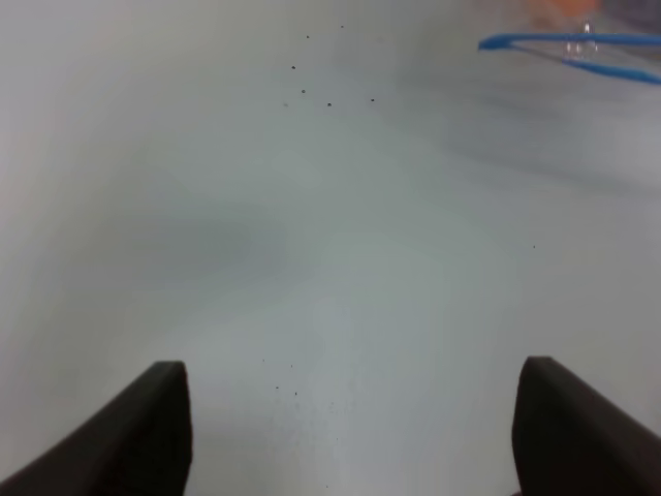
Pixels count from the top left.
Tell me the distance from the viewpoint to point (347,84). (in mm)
474
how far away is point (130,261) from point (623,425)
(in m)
0.335
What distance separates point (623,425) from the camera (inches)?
3.7
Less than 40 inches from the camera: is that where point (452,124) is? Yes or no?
yes
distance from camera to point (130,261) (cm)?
38.4
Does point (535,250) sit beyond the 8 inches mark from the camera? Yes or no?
yes
